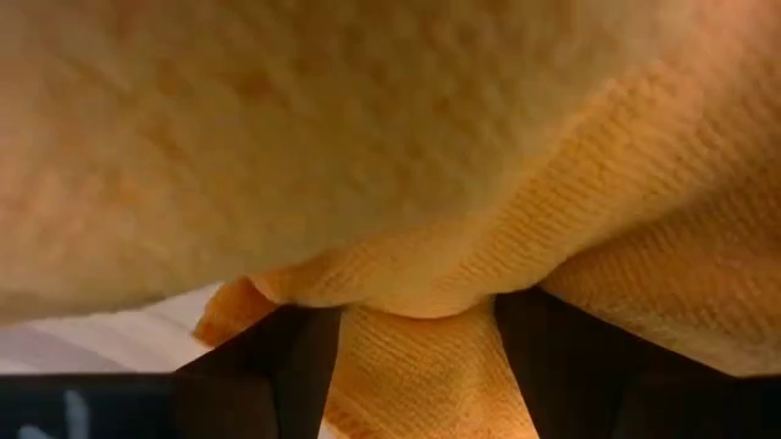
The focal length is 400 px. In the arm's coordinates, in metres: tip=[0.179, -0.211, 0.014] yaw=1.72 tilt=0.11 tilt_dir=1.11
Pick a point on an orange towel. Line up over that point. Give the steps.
Orange towel: at (404, 244)
Spot straight below the gripper: (425, 289)
Gap right in the image ≈ -0.009 m
Gap up in the image ≈ 0.025 m
Image right, in the arm's axes = (cos(yaw), sin(yaw)) = (cos(1.72), sin(1.72)) = (-0.149, 0.989)
Image up, in the arm's axes = (-sin(yaw), cos(yaw)) = (-0.989, -0.149)
Move = gap right * image right + gap up * image up = -0.009 * (-0.149, 0.989) + 0.025 * (-0.989, -0.149) = (-0.023, -0.013) m
New position = tip + move = (0.179, -0.211) + (-0.023, -0.013) = (0.156, -0.224) m
Length of the move = sqrt((-0.023)^2 + (-0.013)^2) = 0.026 m
Lined up before moving (within 0.02 m)? 0.026 >= 0.02, so no
